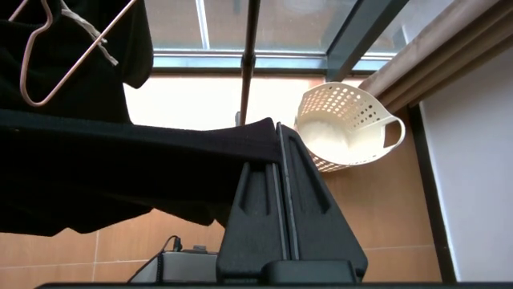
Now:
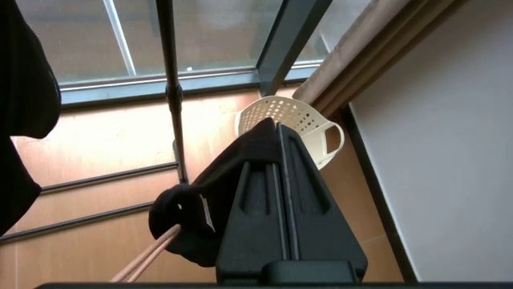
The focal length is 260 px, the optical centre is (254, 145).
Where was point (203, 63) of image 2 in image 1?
[275, 44]
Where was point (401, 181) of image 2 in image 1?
[464, 191]
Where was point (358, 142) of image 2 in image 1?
[421, 140]
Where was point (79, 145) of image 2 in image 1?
[158, 105]
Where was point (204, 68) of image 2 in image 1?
[275, 49]
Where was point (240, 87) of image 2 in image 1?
[307, 71]
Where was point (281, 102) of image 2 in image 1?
[345, 90]
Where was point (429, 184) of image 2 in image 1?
[496, 200]
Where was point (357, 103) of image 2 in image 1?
[428, 103]
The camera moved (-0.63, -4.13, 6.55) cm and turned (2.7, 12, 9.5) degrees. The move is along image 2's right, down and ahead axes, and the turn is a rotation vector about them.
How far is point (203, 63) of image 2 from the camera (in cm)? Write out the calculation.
In image 1: (275, 44)
Lens distortion: small
Corrected for the turn = (275, 44) rotated by (-2.7, -12, -9.5) degrees = (205, 59)
Shift in y = 59 − 63 = -4 px, too small to triangulate
Depth by eye ≈ 130.7 cm
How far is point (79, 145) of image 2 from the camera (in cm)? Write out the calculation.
In image 1: (158, 105)
Lens distortion: small
Corrected for the turn = (158, 105) rotated by (-2.7, -12, -9.5) degrees = (86, 137)
Shift in y = 137 − 145 = -8 px, too small to triangulate
Depth by eye ≈ 115.1 cm
